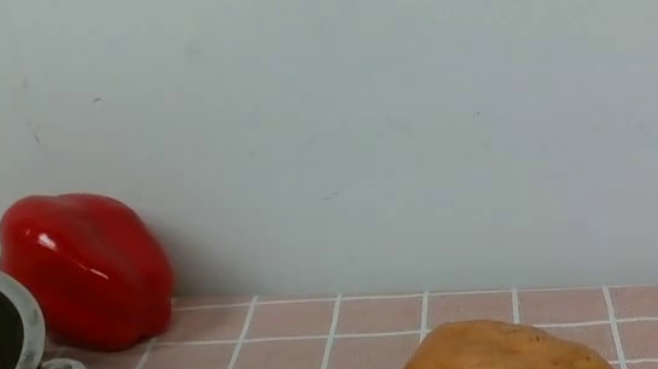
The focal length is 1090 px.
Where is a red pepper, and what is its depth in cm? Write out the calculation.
Position in the image: (83, 266)
Endpoints: (34, 196), (146, 339)
Size in pixels = sqrt((146 - 34)^2 + (339 - 196)^2) = 182 px
Actual size: about 8.6 cm
Depth = focal length * actual size / size in pixels = 1090 * 8.6 / 182 = 51.5 cm
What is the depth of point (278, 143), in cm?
54.0
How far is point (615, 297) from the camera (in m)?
0.539
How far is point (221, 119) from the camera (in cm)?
53.5
